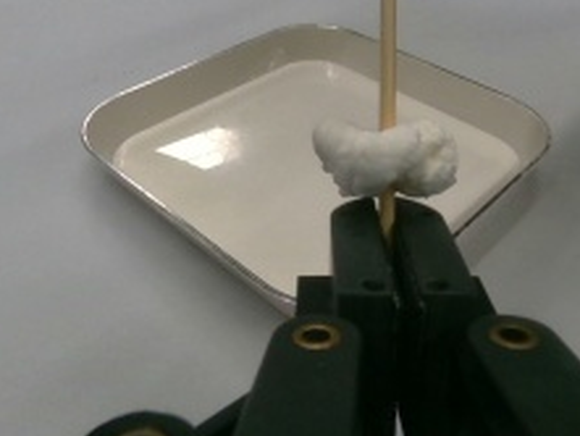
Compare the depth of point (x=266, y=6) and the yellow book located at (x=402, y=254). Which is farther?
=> not visible
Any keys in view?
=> no
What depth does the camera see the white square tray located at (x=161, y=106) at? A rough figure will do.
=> 257 mm
